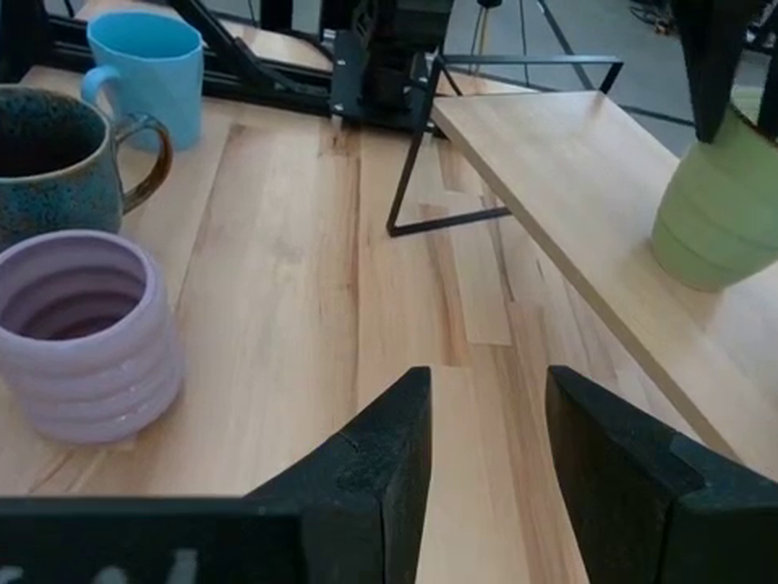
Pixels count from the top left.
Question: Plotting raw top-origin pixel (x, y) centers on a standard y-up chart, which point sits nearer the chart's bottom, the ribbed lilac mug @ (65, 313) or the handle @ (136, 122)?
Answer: The handle

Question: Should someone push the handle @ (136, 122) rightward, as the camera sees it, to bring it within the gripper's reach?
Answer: Yes

